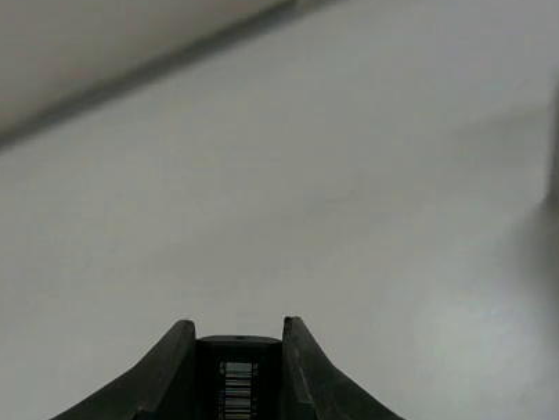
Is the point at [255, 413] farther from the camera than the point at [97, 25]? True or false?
False
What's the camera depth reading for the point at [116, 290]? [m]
0.426 m.
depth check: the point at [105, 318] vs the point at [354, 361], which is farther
Farther: the point at [105, 318]
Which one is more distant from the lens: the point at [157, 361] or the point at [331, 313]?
The point at [331, 313], I'd say.
